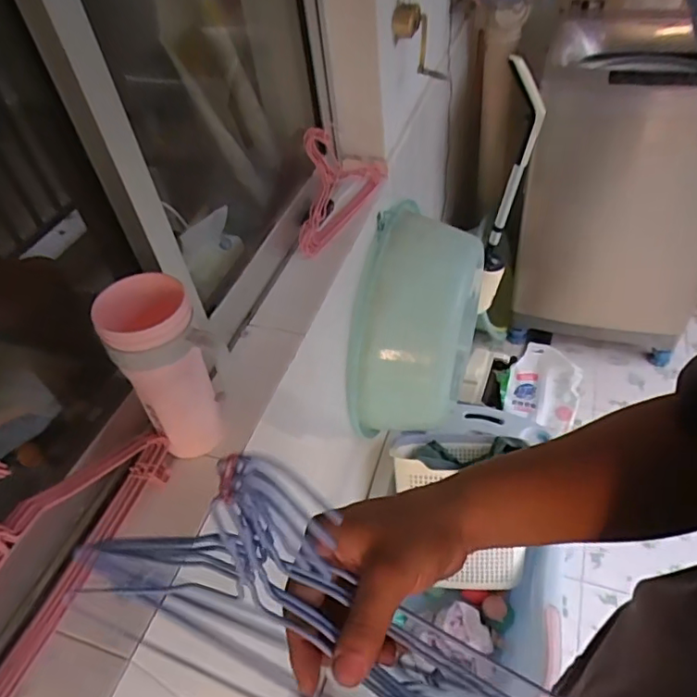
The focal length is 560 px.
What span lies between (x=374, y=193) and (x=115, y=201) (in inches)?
25.98

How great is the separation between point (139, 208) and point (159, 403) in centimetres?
23.9

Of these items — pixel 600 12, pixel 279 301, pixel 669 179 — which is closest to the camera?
pixel 279 301

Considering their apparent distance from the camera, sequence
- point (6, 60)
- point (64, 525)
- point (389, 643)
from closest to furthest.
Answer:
point (389, 643) < point (6, 60) < point (64, 525)

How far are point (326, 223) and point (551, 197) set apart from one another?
88.3 centimetres

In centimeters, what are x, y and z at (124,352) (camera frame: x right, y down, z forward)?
(-24.3, 0.4, 60.8)

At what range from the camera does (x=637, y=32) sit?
1.78m

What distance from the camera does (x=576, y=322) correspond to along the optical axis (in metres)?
2.02

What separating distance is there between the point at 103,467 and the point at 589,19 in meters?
1.96

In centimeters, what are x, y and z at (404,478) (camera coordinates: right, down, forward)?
(13.8, 32.3, 140.3)

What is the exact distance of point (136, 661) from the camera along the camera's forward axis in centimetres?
42.9

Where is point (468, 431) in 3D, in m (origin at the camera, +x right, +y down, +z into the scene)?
(0.341, 0.236, 1.595)

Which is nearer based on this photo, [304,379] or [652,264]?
[304,379]

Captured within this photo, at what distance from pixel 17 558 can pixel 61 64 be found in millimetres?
549

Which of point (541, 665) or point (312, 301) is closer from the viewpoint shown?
point (312, 301)

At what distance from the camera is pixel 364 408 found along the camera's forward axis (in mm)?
1291

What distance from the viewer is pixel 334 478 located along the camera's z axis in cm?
150.0

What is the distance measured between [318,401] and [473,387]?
0.76m

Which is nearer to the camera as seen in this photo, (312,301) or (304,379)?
(312,301)

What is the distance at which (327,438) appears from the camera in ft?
4.80

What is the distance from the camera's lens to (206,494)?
2.642 feet

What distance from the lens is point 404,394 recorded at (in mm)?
1291

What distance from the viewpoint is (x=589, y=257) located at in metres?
1.86
